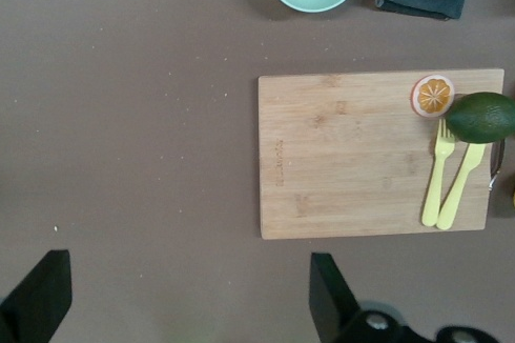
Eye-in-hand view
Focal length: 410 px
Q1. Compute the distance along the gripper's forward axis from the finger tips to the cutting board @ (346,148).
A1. 0.397 m

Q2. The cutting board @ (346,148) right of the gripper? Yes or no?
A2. Yes

